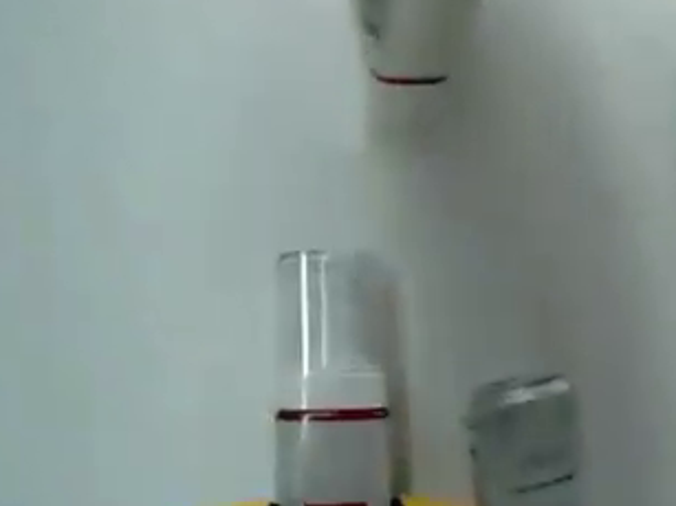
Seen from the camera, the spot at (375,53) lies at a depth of 11.3 centimeters.
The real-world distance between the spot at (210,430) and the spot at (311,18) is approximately 15.4 centimeters.
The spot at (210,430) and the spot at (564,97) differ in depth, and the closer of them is the spot at (210,430).
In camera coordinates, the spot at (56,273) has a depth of 13.9 centimeters.
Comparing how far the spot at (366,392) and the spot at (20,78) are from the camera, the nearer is the spot at (366,392).
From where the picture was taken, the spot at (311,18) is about 16.8 centimeters away.
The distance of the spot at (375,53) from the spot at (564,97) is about 9.7 centimeters.
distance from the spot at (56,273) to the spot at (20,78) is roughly 9.7 centimeters
